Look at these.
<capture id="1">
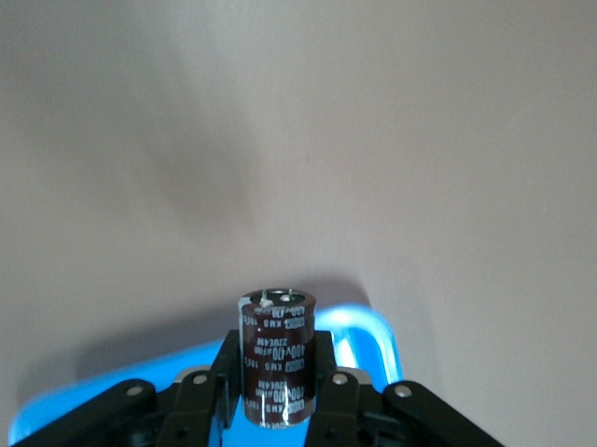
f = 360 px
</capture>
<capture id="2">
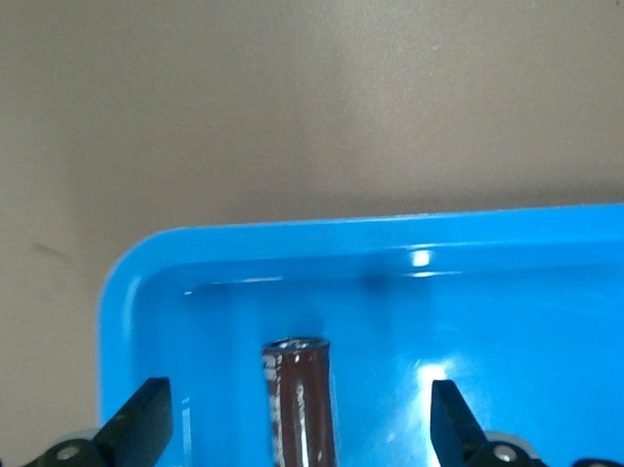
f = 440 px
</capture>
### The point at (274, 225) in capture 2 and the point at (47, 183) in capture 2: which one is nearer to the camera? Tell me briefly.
The point at (274, 225) in capture 2, I think.

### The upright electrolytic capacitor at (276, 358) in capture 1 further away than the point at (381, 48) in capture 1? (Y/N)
N.

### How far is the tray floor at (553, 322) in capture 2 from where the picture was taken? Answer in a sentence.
I'd say 195mm.

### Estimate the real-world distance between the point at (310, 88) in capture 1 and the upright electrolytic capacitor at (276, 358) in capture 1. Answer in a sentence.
The distance is about 182mm.

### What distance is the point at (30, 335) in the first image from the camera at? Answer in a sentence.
I'd say 246mm.

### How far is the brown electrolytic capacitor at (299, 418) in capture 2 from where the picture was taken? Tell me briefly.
Maybe 177mm.

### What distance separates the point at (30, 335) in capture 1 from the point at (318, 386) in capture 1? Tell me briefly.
About 227mm apart.

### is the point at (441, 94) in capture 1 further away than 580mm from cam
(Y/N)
N.

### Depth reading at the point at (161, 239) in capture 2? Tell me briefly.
Maybe 176mm.

